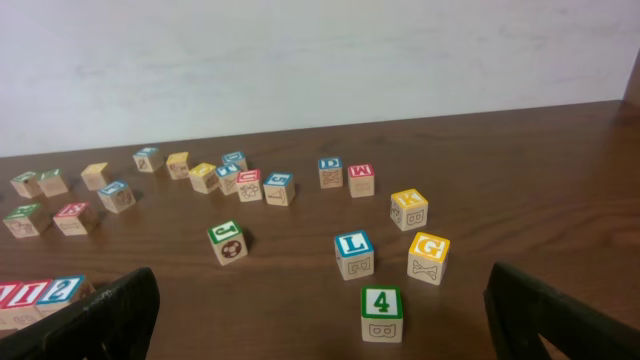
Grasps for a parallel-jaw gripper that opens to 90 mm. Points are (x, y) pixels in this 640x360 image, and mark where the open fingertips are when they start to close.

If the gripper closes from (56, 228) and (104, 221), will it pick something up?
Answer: Yes

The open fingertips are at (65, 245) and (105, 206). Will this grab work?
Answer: No

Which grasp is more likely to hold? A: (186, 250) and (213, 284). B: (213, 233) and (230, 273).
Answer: B

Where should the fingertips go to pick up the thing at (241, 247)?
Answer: [[205, 258], [253, 238]]

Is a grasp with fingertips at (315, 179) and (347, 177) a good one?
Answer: Yes

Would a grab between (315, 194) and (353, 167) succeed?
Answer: Yes

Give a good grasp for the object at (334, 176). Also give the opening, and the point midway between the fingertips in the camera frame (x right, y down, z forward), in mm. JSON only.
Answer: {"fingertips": [[314, 180], [348, 178]], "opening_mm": 46, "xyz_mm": [20, 1, 444]}

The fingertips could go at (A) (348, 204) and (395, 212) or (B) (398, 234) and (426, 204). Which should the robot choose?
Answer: B

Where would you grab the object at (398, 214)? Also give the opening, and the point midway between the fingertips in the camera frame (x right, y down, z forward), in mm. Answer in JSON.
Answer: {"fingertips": [[390, 201], [427, 232]], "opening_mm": 65, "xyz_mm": [102, 42, 363]}

